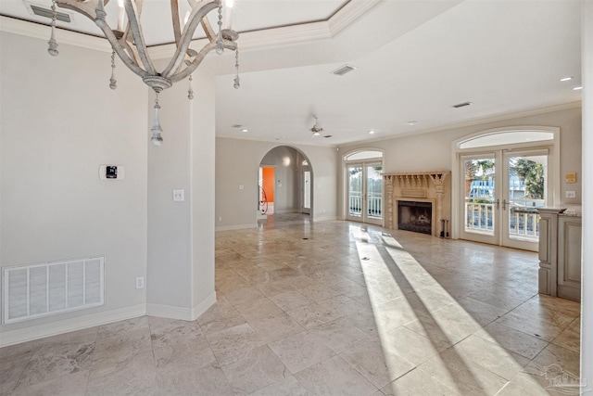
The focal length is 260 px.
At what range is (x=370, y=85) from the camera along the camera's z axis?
389 cm

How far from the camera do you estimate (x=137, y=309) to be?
2.71m

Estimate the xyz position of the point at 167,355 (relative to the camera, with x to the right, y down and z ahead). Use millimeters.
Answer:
(-1033, 1259, 2115)

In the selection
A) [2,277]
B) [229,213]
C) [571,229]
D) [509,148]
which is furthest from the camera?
[229,213]

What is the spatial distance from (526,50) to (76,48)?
15.0 feet

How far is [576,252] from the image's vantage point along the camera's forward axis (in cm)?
312

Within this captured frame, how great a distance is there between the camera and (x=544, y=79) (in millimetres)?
3621

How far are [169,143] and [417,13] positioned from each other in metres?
2.41

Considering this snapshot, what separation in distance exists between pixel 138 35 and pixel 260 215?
9.39 metres

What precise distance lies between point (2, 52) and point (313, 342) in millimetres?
3589

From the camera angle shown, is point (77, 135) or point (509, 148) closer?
point (77, 135)

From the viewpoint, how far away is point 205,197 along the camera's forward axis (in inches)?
113

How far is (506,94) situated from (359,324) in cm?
428

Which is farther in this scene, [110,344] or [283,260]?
[283,260]

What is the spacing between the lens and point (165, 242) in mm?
2688

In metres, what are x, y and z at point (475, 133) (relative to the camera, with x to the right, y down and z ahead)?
(4.02, -1.45, 5.93)

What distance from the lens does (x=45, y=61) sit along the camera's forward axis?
234 centimetres

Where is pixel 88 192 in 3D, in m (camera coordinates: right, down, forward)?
(-1.96, -0.05, 2.50)

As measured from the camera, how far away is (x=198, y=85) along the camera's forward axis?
8.92 ft

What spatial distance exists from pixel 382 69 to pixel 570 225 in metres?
2.96

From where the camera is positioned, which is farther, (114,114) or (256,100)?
(256,100)

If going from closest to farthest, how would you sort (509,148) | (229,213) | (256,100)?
1. (256,100)
2. (509,148)
3. (229,213)

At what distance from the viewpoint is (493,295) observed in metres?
3.25
